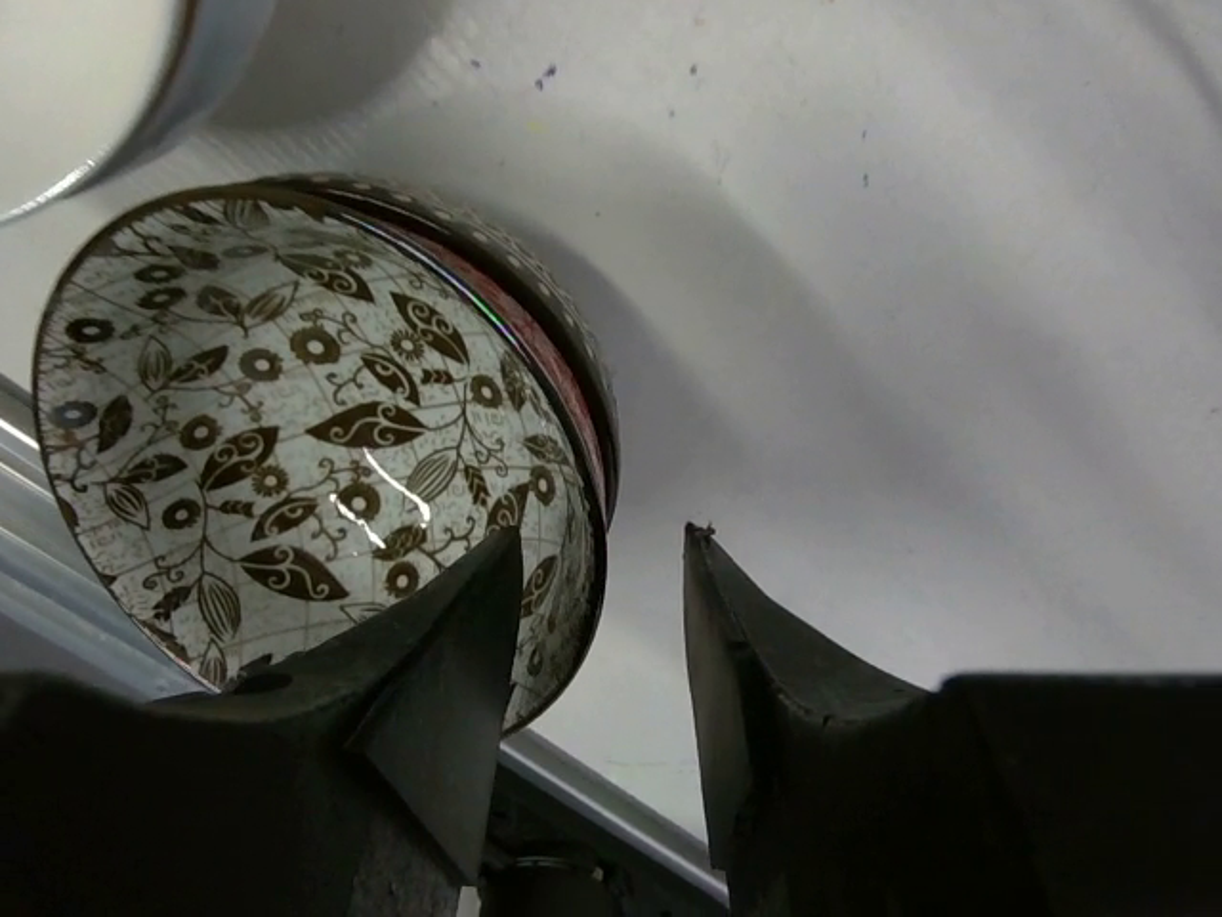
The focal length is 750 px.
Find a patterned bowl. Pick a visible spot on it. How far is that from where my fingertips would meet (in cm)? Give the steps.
Where the fingertips would meet: pixel (599, 547), depth ≈ 14.9 cm
Patterned bowl: pixel (291, 415), depth ≈ 17.9 cm
Ahead = object depth - fingertip depth = 17.9 - 14.9 = 3.0 cm
Right of the fingertips ≈ -7.5 cm
Down from the fingertips ≈ -2.8 cm
Total distance = √(ahead² + right² + down²) = √(3.0² + (-7.5)² + (-2.8)²) = 8.5 cm
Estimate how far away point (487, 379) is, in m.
0.171
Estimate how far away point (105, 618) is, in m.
0.281
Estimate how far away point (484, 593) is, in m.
0.114
